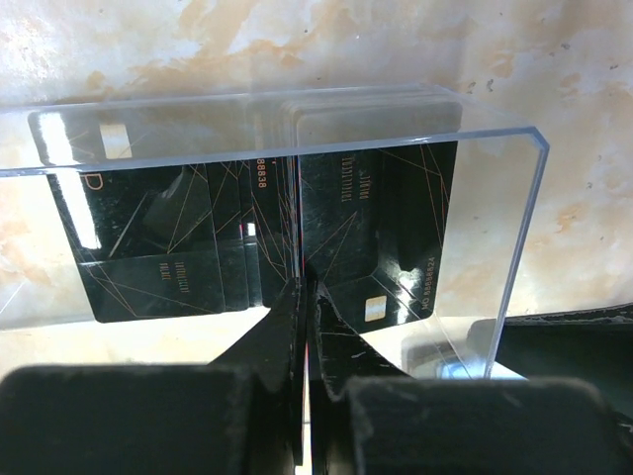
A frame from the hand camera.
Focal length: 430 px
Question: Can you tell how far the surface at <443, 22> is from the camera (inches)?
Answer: 5.6 in or so.

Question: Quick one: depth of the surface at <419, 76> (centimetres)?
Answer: Looks like 15.0 cm.

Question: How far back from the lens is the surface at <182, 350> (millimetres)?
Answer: 198 mm or so.

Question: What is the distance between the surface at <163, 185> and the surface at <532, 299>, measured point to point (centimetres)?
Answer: Looks like 17.6 cm.

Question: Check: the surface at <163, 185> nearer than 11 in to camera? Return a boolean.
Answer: true

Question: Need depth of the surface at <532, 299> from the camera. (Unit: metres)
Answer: Its depth is about 0.209 m.

